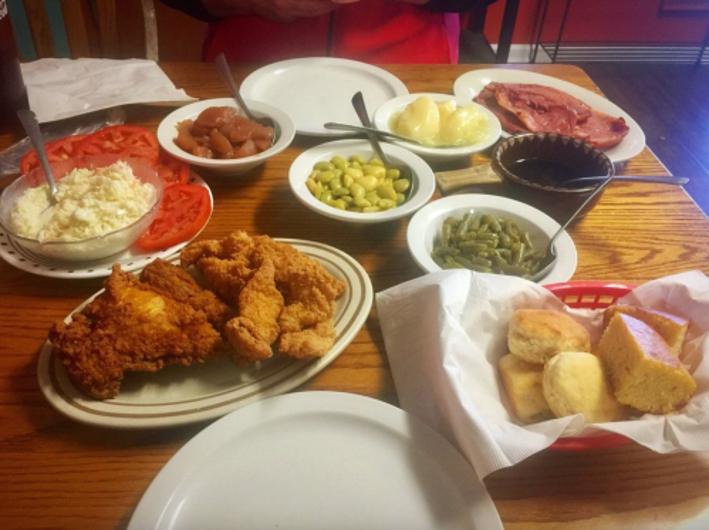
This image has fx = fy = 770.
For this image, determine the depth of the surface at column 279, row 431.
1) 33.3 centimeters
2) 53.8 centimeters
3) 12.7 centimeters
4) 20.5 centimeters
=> 2) 53.8 centimeters
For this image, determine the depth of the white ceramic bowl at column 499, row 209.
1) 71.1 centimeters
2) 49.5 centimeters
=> 1) 71.1 centimeters
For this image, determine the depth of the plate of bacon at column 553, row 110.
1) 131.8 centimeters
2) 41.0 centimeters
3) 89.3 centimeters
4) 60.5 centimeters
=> 3) 89.3 centimeters
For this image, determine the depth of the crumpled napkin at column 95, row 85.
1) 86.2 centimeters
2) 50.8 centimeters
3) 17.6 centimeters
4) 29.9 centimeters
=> 1) 86.2 centimeters
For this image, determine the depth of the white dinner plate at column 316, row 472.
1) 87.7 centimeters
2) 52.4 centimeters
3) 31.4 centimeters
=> 2) 52.4 centimeters
